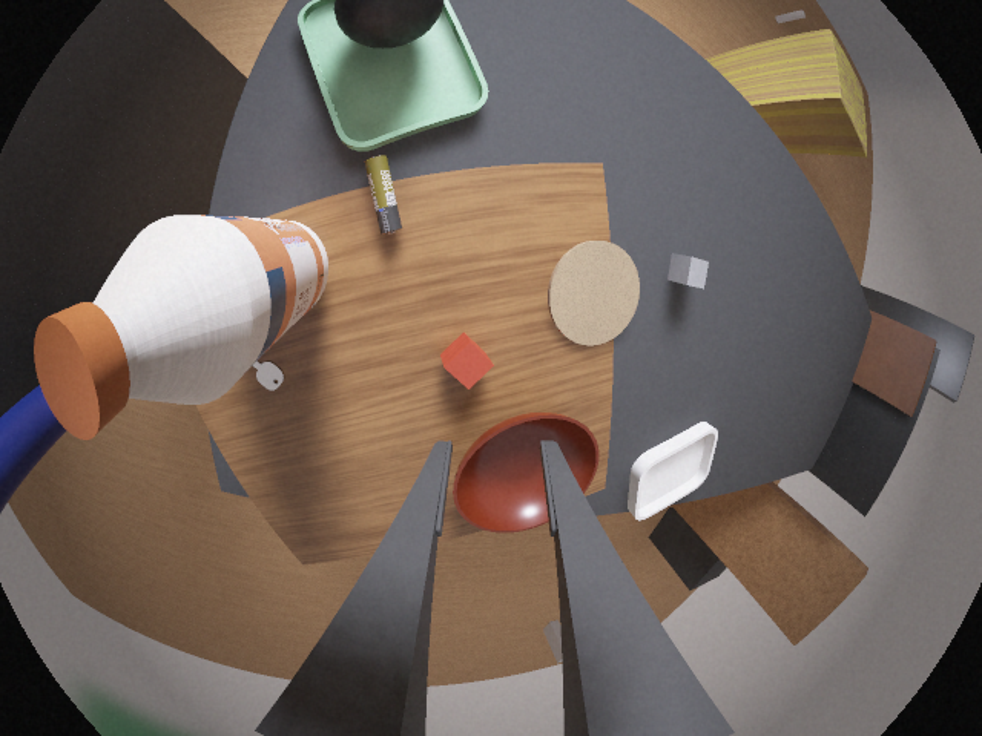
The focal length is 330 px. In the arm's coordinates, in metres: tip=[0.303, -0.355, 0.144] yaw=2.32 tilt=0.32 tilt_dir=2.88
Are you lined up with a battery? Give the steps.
Battery: at (382, 195)
Where the gripper would land: (444, 333)
Offset right in the image ≈ -0.037 m
Offset up in the image ≈ 0.097 m
Image right, in the arm's axes = (cos(yaw), sin(yaw)) = (cos(2.32), sin(2.32)) = (-0.681, 0.732)
Image up, in the arm's axes = (-sin(yaw), cos(yaw)) = (-0.732, -0.681)
Move = offset right × image right + offset up × image up = -0.037 × (-0.681, 0.732) + 0.097 × (-0.732, -0.681) = (-0.046, -0.093) m
Target = tip + move = (0.303, -0.355) + (-0.046, -0.093) = (0.257, -0.448) m
Distance to move = √((-0.046)² + (-0.093)²) = 0.104 m
Lined up (within 0.02 m)? 0.104 ≥ 0.02, so no
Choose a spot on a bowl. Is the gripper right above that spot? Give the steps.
Bowl: at (514, 471)
Where the gripper would land: (444, 333)
Offset right in the image ≈ 0.055 m
Offset up in the image ≈ -0.137 m
Image right, in the arm's axes = (cos(yaw), sin(yaw)) = (cos(2.32), sin(2.32)) = (-0.681, 0.732)
Image up, in the arm's axes = (-sin(yaw), cos(yaw)) = (-0.732, -0.681)
Move = offset right × image right + offset up × image up = 0.055 × (-0.681, 0.732) + (-0.137) × (-0.732, -0.681) = (0.063, 0.134) m
Target = tip + move = (0.303, -0.355) + (0.063, 0.134) = (0.366, -0.221) m
Distance to move = √(0.063² + 0.134²) = 0.148 m
Lined up (within 0.02 m)? 0.148 ≥ 0.02, so no
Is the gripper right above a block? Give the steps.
Block: at (465, 361)
Where the gripper would land: (444, 333)
Offset right in the image ≈ 0.010 m
Offset up in the image ≈ -0.014 m
Image right, in the arm's axes = (cos(yaw), sin(yaw)) = (cos(2.32), sin(2.32)) = (-0.681, 0.732)
Image up, in the arm's axes = (-sin(yaw), cos(yaw)) = (-0.732, -0.681)
Move = offset right × image right + offset up × image up = 0.010 × (-0.681, 0.732) + (-0.014) × (-0.732, -0.681) = (0.003, 0.017) m
Target = tip + move = (0.303, -0.355) + (0.003, 0.017) = (0.306, -0.338) m
Distance to move = √(0.003² + 0.017²) = 0.017 m
Lined up (within 0.02 m)? 0.017 < 0.02, so yes
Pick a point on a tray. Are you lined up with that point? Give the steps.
Tray: at (392, 78)
Where the gripper would land: (444, 333)
Offset right in the image ≈ -0.032 m
Offset up in the image ≈ 0.184 m
Image right, in the arm's axes = (cos(yaw), sin(yaw)) = (cos(2.32), sin(2.32)) = (-0.681, 0.732)
Image up, in the arm's axes = (-sin(yaw), cos(yaw)) = (-0.732, -0.681)
Move = offset right × image right + offset up × image up = -0.032 × (-0.681, 0.732) + 0.184 × (-0.732, -0.681) = (-0.113, -0.149) m
Target = tip + move = (0.303, -0.355) + (-0.113, -0.149) = (0.190, -0.504) m
Distance to move = √((-0.113)² + (-0.149)²) = 0.187 m
Lined up (within 0.02 m)? 0.187 ≥ 0.02, so no
